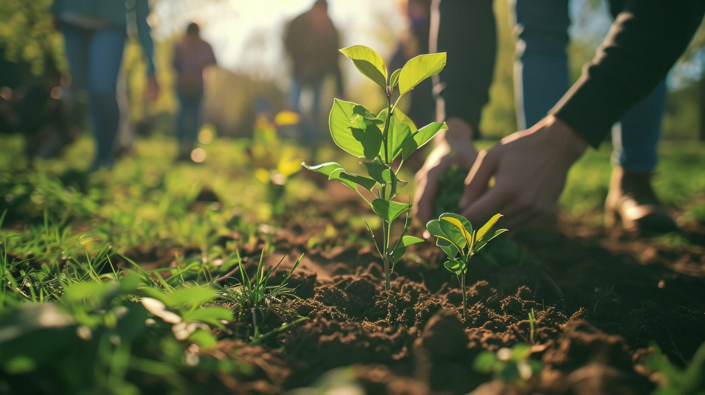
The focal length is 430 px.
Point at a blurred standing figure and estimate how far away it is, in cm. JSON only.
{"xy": [190, 85], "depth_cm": 488.0}
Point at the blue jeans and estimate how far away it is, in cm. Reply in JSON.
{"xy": [97, 82], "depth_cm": 298.9}
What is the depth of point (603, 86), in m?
1.337
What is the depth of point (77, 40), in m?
3.261
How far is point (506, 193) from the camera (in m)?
1.285
